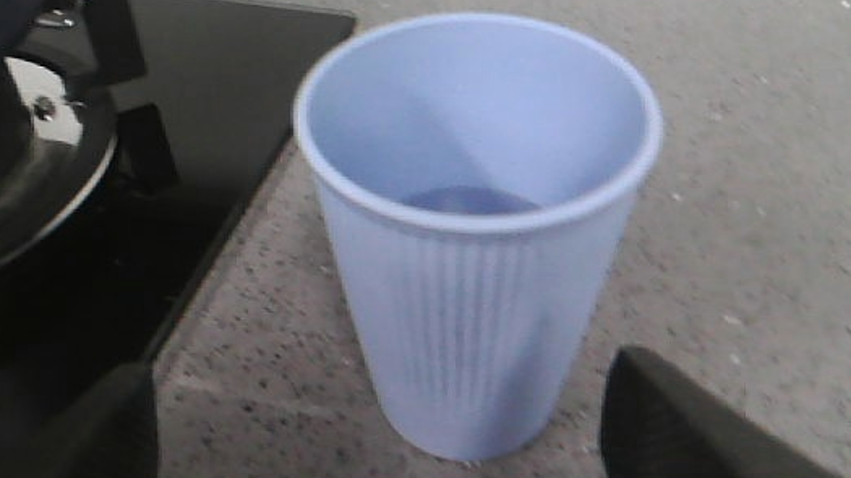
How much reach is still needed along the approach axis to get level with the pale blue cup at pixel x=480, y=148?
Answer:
approx. 4.9 inches
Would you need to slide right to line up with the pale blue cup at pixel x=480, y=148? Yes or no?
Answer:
yes
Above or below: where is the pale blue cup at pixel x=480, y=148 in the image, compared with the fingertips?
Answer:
above
